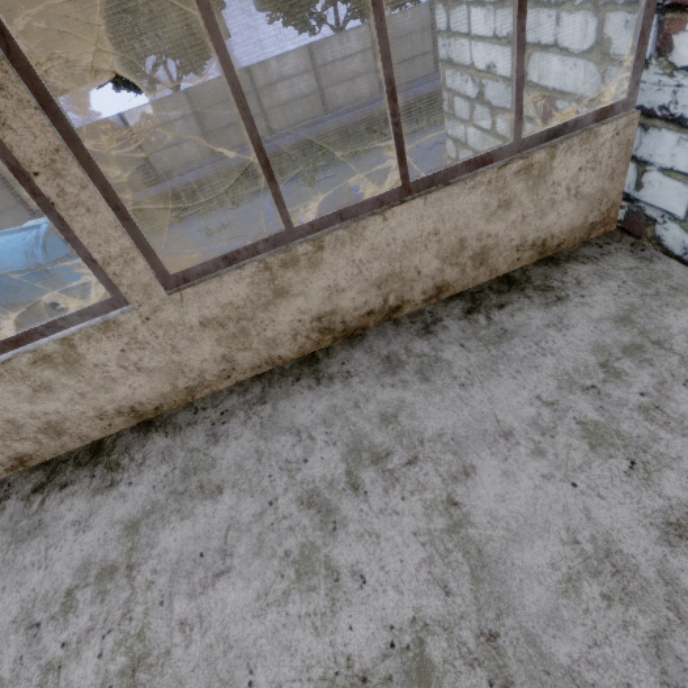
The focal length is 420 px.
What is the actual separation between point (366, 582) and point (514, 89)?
8.49ft

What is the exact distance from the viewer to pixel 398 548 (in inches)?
73.6

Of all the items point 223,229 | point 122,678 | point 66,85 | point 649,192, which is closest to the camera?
point 122,678

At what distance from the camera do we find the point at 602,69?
8.73 ft

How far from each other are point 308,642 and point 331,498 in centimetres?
61

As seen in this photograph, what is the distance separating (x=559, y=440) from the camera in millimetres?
2033

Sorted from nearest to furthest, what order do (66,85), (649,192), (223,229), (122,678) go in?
(122,678) → (649,192) → (223,229) → (66,85)

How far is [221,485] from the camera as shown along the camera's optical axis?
235cm

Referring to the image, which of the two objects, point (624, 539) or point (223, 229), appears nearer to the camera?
point (624, 539)

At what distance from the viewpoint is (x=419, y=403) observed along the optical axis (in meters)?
2.40

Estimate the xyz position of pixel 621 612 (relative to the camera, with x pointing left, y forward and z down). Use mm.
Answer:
(-1022, 1511, 987)

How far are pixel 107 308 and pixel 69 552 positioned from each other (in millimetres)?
1355

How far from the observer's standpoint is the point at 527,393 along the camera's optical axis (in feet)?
7.43

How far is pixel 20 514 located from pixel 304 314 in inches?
83.7

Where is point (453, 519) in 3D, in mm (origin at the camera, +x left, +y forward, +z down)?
(-500, 1897, 804)

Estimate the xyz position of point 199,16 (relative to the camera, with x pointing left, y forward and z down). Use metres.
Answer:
(6.96, 20.50, -15.81)

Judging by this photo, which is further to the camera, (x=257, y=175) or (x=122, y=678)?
(x=257, y=175)

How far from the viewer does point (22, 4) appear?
61.2 m

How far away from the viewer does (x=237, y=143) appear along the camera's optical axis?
2021 centimetres

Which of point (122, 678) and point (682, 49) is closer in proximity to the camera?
point (122, 678)

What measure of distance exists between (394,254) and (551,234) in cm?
118

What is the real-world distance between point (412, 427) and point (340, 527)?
652 millimetres

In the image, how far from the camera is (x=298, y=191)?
16.9 meters
